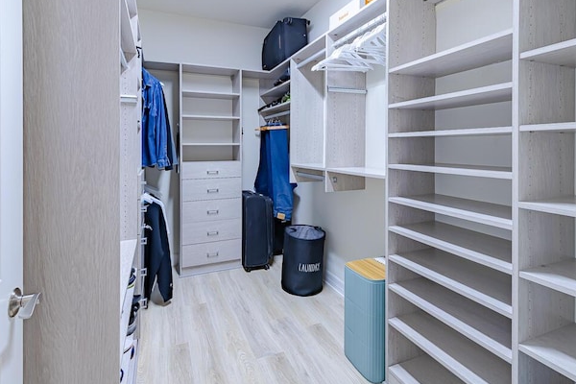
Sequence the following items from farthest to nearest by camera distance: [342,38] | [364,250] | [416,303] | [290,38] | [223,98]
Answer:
[223,98], [290,38], [364,250], [342,38], [416,303]

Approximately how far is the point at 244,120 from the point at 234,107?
9.0 inches

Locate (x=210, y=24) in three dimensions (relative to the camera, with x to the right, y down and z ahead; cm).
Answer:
(-85, -184, 358)

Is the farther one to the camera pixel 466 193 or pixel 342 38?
pixel 342 38

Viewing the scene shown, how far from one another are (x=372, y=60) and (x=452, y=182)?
982 millimetres

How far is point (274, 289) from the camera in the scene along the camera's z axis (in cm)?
300

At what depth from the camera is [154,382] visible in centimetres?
181

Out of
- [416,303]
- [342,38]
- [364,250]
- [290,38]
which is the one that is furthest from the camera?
[290,38]

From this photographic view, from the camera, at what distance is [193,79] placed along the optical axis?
3.61m

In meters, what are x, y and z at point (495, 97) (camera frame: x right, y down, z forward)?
(0.86, -0.39, 1.33)

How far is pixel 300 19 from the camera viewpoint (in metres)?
3.20

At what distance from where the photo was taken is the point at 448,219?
1.83 metres

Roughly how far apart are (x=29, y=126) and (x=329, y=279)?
105 inches

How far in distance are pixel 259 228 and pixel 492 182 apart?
2.30 metres

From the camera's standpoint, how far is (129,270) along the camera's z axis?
1363 millimetres

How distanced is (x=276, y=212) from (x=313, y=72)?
4.64 ft

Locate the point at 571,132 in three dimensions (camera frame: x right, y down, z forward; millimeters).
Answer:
(1031, -218, 1177)

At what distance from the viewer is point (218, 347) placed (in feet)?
7.01

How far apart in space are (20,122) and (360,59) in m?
1.87

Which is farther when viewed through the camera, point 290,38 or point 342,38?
point 290,38

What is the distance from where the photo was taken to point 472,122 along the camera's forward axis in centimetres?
164

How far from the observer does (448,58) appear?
54.0 inches
